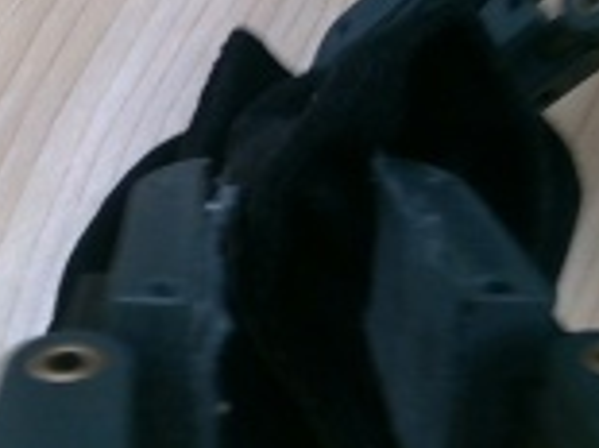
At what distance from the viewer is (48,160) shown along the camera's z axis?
181 mm

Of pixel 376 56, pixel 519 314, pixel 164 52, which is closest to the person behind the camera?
pixel 519 314

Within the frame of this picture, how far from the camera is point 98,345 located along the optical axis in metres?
0.073

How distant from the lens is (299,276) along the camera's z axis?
4.21 inches

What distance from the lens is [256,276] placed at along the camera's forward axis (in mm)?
101

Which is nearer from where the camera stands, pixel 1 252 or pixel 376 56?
pixel 376 56

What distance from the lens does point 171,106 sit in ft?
0.627

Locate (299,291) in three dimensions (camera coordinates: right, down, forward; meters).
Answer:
(0.000, 0.008, 0.107)

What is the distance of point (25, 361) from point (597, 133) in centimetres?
15.9

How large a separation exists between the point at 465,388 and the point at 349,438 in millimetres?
38

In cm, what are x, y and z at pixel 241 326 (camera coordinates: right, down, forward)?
(-0.8, 1.3, 10.7)

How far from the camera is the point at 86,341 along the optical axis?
0.074 m

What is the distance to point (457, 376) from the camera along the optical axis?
8.0cm

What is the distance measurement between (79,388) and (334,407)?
0.050m

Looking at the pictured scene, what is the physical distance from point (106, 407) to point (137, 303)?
13 mm

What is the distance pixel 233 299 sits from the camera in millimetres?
101

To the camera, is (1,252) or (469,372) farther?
(1,252)

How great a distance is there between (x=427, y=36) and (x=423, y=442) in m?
0.047

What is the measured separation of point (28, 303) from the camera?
165mm

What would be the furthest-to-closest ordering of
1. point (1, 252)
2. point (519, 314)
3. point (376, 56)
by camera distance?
point (1, 252)
point (376, 56)
point (519, 314)

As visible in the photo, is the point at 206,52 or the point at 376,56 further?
the point at 206,52

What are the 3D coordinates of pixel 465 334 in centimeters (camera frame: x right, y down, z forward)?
(1.5, 1.0, 7.9)
